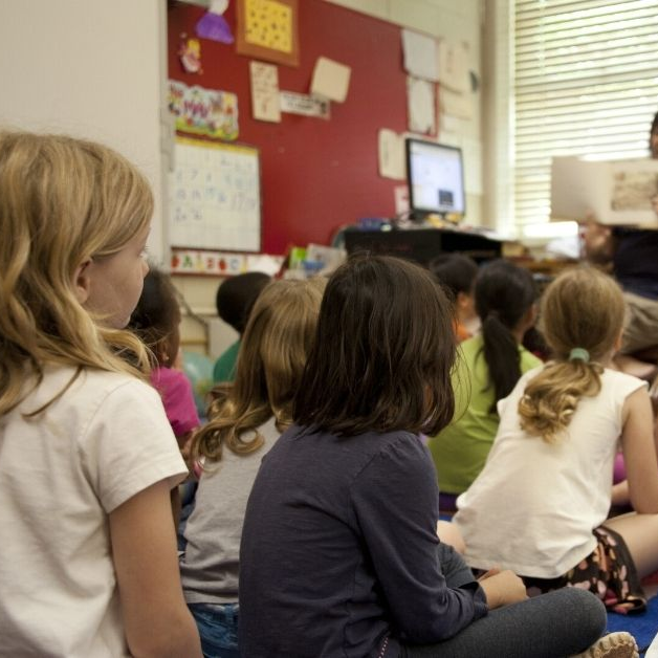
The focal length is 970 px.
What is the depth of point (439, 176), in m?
4.590
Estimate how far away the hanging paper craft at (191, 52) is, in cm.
377.7
